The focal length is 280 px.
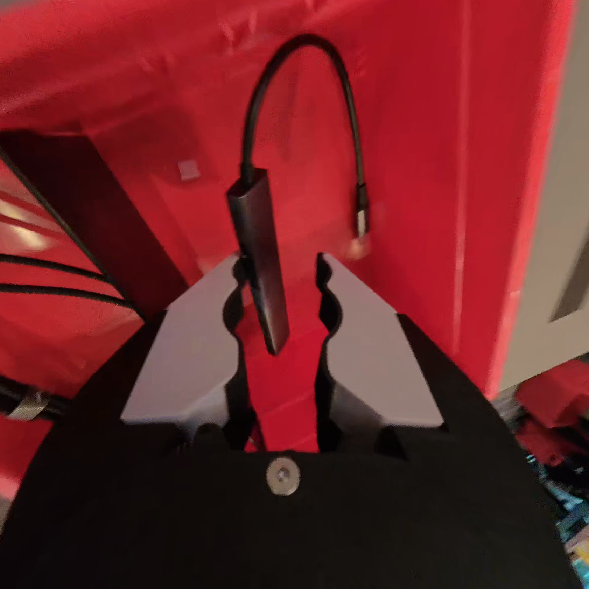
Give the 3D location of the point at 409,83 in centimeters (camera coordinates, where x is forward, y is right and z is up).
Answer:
(11.3, 4.6, 8.7)

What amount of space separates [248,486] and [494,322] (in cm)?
14.1

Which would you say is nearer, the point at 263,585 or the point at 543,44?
the point at 263,585

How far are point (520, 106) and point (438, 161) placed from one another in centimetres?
3.6

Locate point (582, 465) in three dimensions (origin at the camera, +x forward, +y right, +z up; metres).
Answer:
(2.475, 2.322, -1.372)

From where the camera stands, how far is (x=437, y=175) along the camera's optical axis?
0.126 m

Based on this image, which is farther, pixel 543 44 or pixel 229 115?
pixel 229 115

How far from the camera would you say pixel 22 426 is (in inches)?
6.91

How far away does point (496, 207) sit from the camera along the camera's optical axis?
0.111m

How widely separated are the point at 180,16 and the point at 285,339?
15.2 centimetres

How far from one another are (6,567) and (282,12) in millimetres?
131

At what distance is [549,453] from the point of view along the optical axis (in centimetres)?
249.3

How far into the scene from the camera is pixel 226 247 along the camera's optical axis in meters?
0.179

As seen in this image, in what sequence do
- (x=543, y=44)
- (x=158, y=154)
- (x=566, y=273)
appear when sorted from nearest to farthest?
(x=543, y=44)
(x=158, y=154)
(x=566, y=273)

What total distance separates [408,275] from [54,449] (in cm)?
18.6

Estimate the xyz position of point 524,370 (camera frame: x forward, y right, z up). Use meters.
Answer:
(0.422, 0.324, -0.105)

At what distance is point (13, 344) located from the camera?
0.167m

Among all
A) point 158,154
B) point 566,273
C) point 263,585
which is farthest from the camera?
point 566,273

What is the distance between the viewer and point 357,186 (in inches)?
6.94

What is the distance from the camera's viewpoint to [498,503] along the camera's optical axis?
0.176 feet

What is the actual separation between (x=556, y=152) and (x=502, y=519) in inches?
11.37

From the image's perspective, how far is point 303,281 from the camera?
213 millimetres
